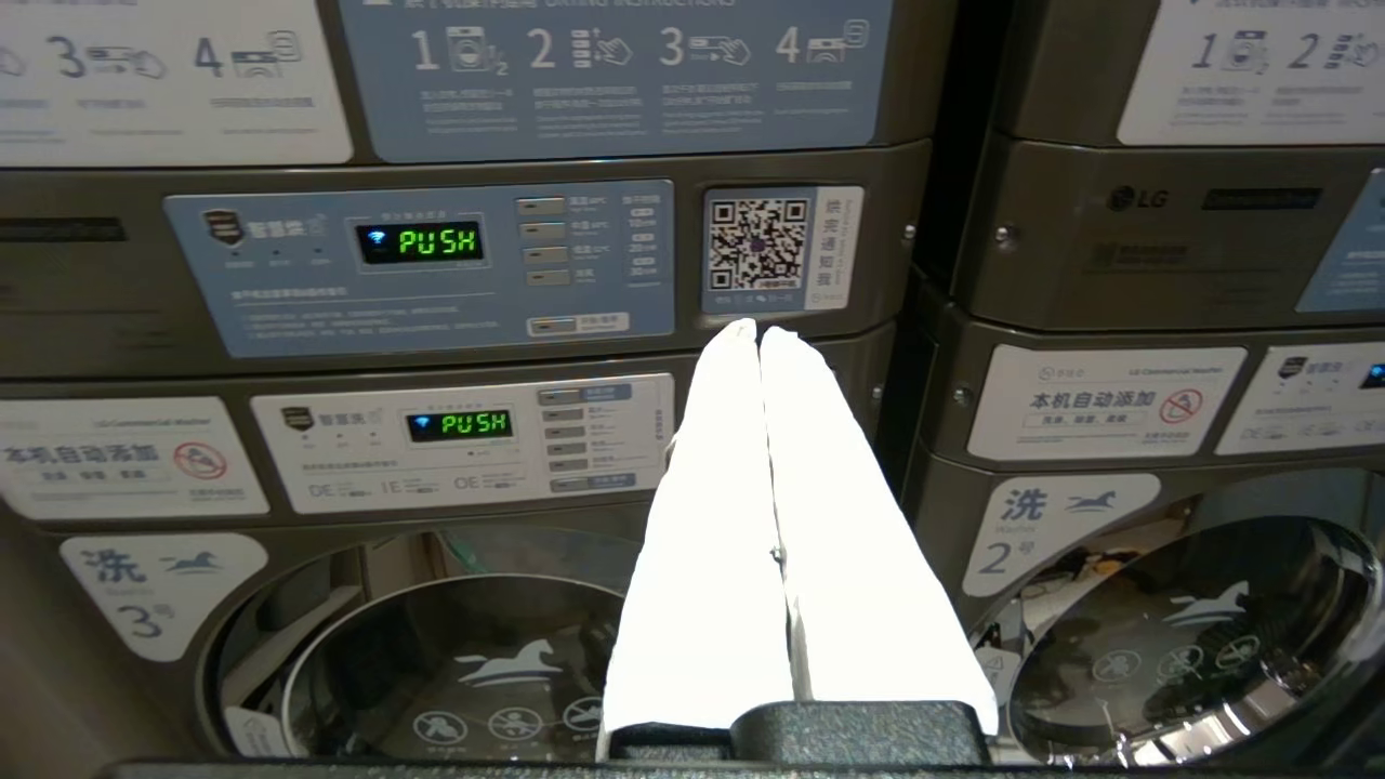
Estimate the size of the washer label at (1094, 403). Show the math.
Physical size ≈ 19.4 cm
Edge pixels: (981, 403), (1220, 405)
Size in the image = sqrt((1220 - 981)^2 + (405 - 403)^2) = 239 px
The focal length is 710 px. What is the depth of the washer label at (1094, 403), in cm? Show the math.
Depth = focal length * physical size / size in the image = 710 * 19.4 / 239 = 57.6 cm
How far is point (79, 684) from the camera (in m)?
0.656
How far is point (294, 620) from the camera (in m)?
0.607
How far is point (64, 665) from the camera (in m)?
0.640
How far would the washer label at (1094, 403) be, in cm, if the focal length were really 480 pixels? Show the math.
Depth = focal length * physical size / size in the image = 480 * 19.4 / 239 = 39.0 cm
